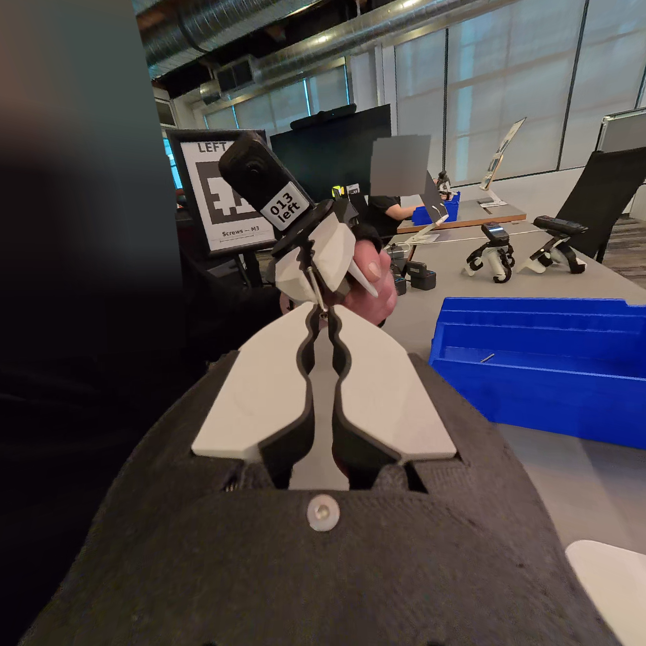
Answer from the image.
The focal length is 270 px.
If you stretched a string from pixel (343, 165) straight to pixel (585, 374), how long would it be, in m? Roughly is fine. Somewhere around 4.03 m.
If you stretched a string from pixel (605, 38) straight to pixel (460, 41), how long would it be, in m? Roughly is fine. Somewhere around 1.68 m.
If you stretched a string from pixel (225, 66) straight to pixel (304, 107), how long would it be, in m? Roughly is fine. Somewhere around 1.30 m.
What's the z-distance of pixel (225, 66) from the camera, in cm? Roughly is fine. About 402 cm.
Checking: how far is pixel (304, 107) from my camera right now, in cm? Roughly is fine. Maybe 465 cm.
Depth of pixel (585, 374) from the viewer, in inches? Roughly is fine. Roughly 11 in.
